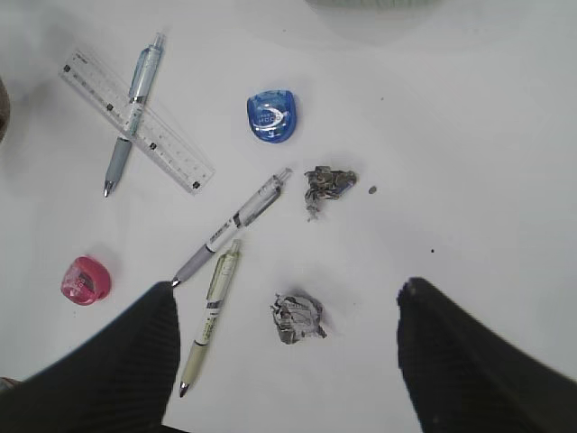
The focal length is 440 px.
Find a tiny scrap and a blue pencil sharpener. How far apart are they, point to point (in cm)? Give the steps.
Tiny scrap: at (327, 184), depth ~ 33.5 cm
Blue pencil sharpener: at (271, 108), depth ~ 34.2 cm
Offset across the image ~ 7.3 cm
Depth offset = 34.2 - 33.5 = 0.7 cm
Total distance = sqrt(offset across the image**2 + depth offset**2) = sqrt(7.3**2 + 0.7**2) = 7.3 cm
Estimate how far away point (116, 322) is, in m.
0.10
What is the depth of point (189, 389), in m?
0.40
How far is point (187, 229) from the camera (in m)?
0.39
